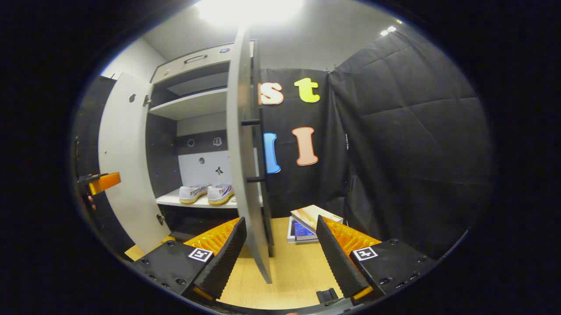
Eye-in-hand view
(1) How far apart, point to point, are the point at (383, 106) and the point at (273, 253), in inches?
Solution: Around 39.8in, point to point.
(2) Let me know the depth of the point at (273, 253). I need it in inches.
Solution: Depth: 21.2in.
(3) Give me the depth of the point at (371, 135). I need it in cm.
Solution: I'd estimate 68.1cm.
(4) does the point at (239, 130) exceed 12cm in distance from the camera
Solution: Yes
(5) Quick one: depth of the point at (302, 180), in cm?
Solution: I'd say 106.0cm.
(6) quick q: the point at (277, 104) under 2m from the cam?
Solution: Yes
